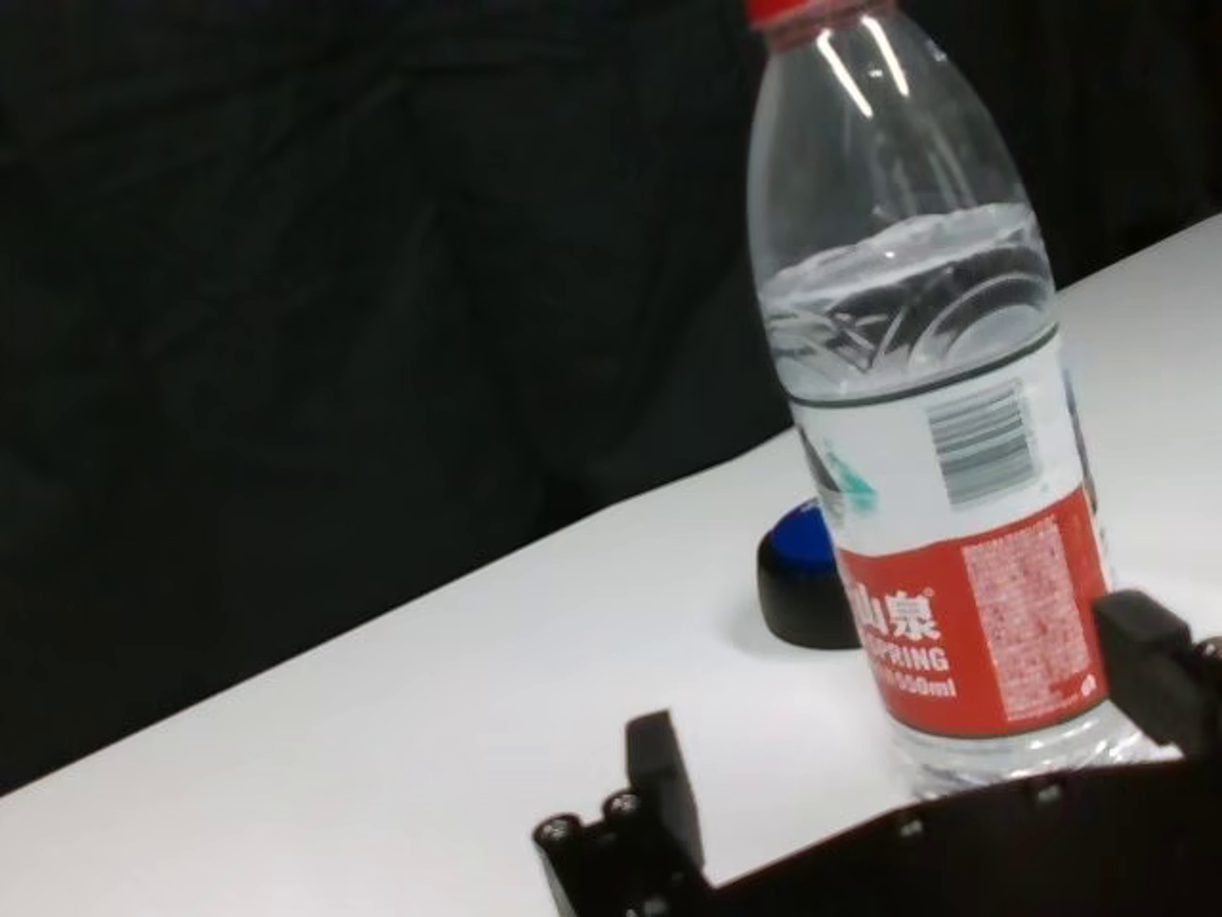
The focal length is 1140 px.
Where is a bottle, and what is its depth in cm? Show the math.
Location: (898, 247)
Opposite edges: (792, 409), (1060, 356)
Apparent size = sqrt((1060 - 792)^2 + (409 - 356)^2) = 273 px
Real size: about 6.0 cm
Depth = focal length * real size / apparent size = 1140 * 6.0 / 273 = 25.1 cm
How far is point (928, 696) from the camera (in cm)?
28.1
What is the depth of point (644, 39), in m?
0.596
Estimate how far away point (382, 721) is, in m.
0.486
